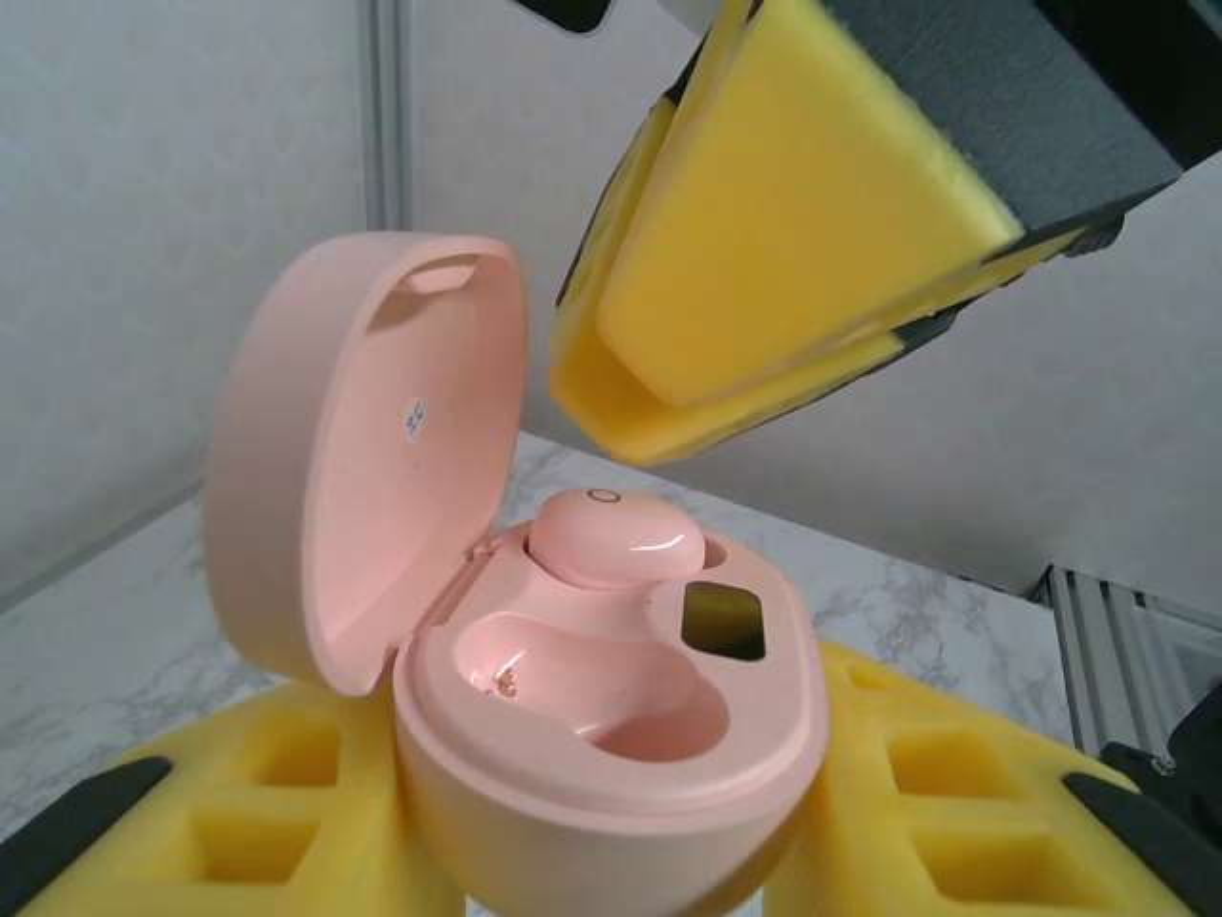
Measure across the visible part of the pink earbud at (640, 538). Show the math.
True span ≈ 2.2 cm
Opposite edges: (529, 538), (703, 538)
Span in pixels = 703 − 529 = 174 px
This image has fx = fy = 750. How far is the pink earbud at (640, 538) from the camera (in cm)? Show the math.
Depth = focal length × true span / span in pixels = 750 × 2.2 / 174 = 9.5 cm
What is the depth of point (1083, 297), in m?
0.60
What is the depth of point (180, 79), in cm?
52.8
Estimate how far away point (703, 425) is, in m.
0.10
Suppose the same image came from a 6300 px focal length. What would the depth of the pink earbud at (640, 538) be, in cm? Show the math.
Depth = focal length × true span / span in pixels = 6300 × 2.2 / 174 = 79.7 cm
